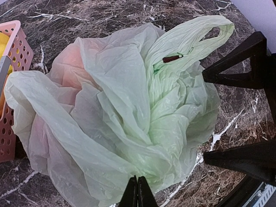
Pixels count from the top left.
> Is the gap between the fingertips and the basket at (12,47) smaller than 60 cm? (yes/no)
Yes.
